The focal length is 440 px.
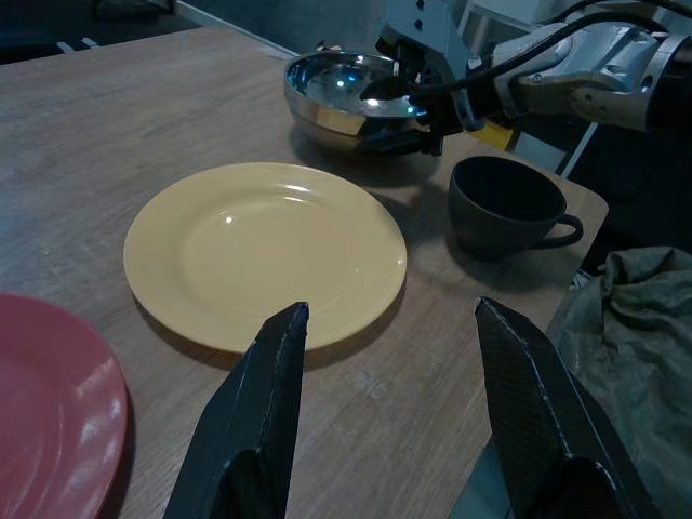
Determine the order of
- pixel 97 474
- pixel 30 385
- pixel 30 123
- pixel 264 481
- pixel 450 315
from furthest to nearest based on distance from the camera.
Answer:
1. pixel 30 123
2. pixel 450 315
3. pixel 30 385
4. pixel 97 474
5. pixel 264 481

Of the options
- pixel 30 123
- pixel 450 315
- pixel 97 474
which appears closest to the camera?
pixel 97 474

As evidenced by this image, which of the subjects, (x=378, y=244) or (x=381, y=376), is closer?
(x=381, y=376)

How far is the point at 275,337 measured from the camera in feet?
0.29

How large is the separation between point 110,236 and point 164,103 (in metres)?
0.24

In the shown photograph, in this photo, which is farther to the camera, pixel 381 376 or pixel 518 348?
pixel 381 376

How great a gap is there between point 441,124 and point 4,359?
33.3 cm

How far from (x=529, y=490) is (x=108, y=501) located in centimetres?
21.3

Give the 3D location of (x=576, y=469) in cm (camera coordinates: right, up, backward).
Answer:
(3.4, -3.1, -6.5)

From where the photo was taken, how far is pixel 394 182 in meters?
0.46

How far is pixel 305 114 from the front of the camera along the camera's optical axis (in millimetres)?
438

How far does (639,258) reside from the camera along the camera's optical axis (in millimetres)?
869

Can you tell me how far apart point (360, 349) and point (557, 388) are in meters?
0.23

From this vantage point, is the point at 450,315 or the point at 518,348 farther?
the point at 450,315

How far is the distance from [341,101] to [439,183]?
0.490ft

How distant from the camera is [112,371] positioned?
0.24 m

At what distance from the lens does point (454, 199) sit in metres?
0.37

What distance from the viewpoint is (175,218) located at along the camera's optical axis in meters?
0.34

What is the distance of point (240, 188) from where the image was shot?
0.39 metres

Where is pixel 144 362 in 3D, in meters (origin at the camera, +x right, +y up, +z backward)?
(-0.125, -0.062, -0.263)

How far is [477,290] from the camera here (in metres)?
0.37

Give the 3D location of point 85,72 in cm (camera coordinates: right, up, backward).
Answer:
(-32.4, 22.9, -53.0)

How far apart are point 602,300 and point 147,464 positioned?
897 millimetres
